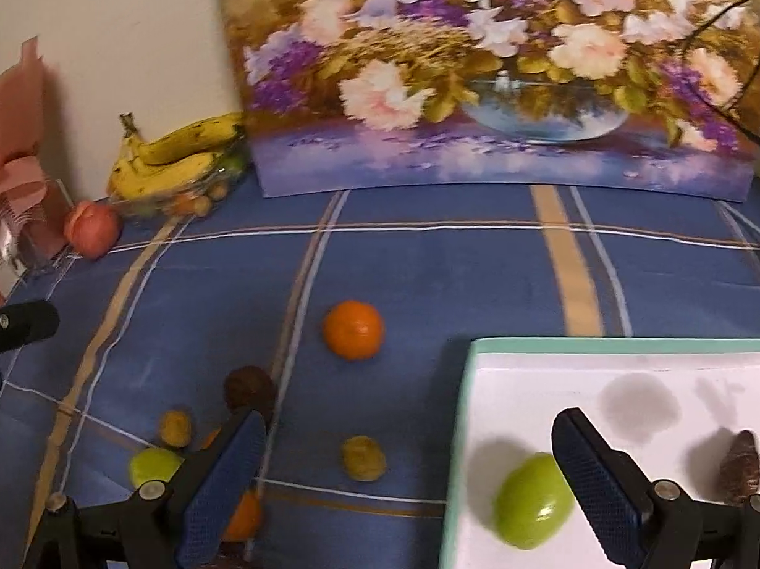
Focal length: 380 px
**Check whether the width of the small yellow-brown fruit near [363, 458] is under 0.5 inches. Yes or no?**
no

